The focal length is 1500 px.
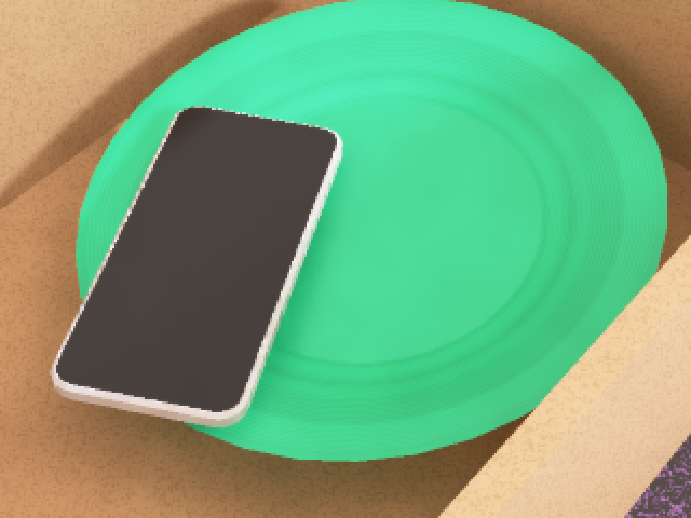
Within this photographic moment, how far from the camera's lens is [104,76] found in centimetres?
65.8

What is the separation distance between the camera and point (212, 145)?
0.616 m

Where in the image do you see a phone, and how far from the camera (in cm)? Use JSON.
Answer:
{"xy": [201, 268], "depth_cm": 57.4}

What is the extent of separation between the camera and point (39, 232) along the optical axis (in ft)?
2.105

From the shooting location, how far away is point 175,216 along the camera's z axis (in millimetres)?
591

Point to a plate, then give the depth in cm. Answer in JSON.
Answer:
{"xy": [424, 219], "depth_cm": 59.9}

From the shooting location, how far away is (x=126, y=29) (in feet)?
2.141

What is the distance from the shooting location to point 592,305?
0.550 m
